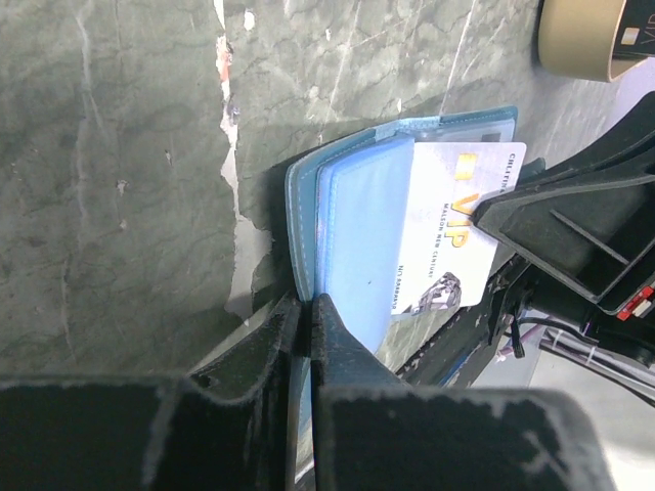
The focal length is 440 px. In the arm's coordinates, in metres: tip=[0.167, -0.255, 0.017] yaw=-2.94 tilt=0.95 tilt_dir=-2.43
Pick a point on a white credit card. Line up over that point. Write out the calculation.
White credit card: pixel (463, 173)
Going straight down, the gripper lands at: (280, 286)
Error right in the image ≈ 0.082 m
Error up in the image ≈ 0.027 m
Image right, in the arm's axes = (cos(yaw), sin(yaw)) = (cos(-2.94), sin(-2.94)) = (-0.980, -0.200)
Image up, in the arm's axes = (-sin(yaw), cos(yaw)) = (0.200, -0.980)
Move = error right × image right + error up × image up = 0.082 × (-0.980, -0.200) + 0.027 × (0.200, -0.980) = (-0.075, -0.043) m
Target = tip + move = (0.167, -0.255) + (-0.075, -0.043) = (0.092, -0.298) m
Length of the move = √((-0.075)² + (-0.043)²) = 0.086 m
Lined up before moving (within 0.02 m)? 0.086 ≥ 0.02, so no
